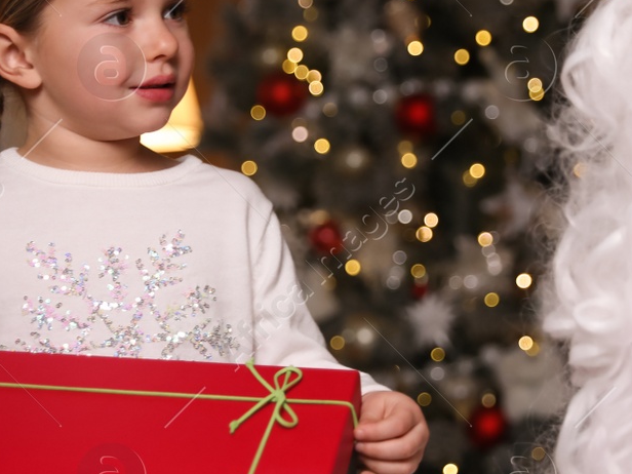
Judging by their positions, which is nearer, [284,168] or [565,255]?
[565,255]

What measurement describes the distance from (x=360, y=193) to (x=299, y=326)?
197cm

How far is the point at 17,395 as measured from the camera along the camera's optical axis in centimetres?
120

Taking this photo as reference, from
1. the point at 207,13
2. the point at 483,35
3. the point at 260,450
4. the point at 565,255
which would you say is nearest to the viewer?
the point at 260,450

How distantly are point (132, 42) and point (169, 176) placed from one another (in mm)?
171

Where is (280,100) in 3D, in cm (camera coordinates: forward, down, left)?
(358, -39, 10)

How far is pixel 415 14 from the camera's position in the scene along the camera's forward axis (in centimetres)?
350

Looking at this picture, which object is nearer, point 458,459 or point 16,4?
point 16,4

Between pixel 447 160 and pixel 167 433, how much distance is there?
2417 mm

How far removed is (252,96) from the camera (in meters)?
3.69

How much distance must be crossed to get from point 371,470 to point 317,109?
232 cm

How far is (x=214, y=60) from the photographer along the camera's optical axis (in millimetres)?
3735

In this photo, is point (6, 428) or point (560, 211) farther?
point (560, 211)

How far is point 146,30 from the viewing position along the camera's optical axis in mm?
1388

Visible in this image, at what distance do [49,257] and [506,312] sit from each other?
7.08 ft

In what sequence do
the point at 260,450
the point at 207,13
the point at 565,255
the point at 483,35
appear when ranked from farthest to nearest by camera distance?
the point at 207,13
the point at 483,35
the point at 565,255
the point at 260,450

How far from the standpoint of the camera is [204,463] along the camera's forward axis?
3.69 feet

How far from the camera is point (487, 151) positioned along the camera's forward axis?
3.48 metres

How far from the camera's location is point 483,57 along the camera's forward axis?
11.2ft

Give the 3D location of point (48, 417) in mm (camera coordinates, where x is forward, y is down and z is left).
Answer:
(1175, 170, 252)

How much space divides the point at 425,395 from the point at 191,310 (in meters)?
2.11

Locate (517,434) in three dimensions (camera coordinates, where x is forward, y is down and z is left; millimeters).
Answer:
(3406, 540, -551)

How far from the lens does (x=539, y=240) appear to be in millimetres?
2887
